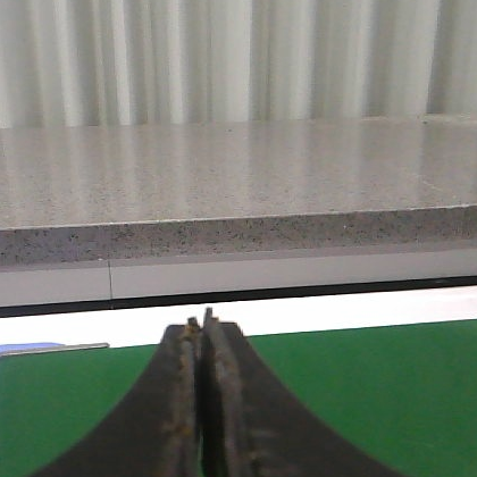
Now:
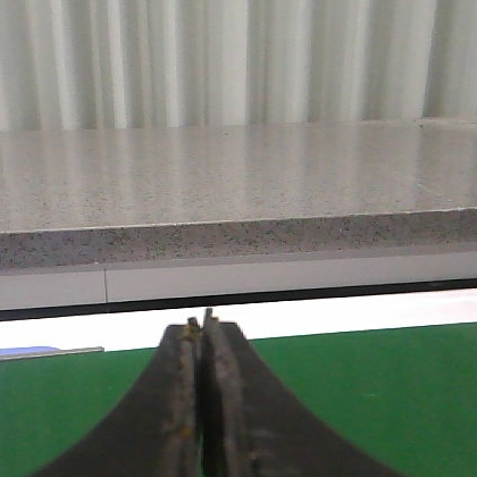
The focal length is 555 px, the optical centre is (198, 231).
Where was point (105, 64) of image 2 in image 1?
[108, 60]
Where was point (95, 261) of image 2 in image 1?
[100, 258]
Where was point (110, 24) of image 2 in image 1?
[114, 20]
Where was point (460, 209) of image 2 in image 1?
[464, 206]
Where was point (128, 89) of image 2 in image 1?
[132, 85]
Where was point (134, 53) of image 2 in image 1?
[137, 50]
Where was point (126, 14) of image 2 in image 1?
[129, 10]
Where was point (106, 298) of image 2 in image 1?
[110, 294]
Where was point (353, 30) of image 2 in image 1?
[357, 26]
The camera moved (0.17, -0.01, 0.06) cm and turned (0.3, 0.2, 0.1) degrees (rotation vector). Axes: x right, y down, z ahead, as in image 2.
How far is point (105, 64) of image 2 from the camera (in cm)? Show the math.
Same point in image 1: (108, 60)
Lens distortion: small
Corrected for the turn = (108, 60) rotated by (-0.3, -0.2, -0.1) degrees = (106, 63)
Disparity in x = 106 - 105 = 1 px, too small to triangulate
Estimated depth ≈ 105.0 cm
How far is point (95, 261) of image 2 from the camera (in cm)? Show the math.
Same point in image 1: (100, 258)
Lens distortion: small
Corrected for the turn = (100, 258) rotated by (-0.3, -0.2, -0.1) degrees = (98, 261)
Disparity in x = 98 - 95 = 3 px, too small to triangulate
Estimated depth ≈ 56.1 cm
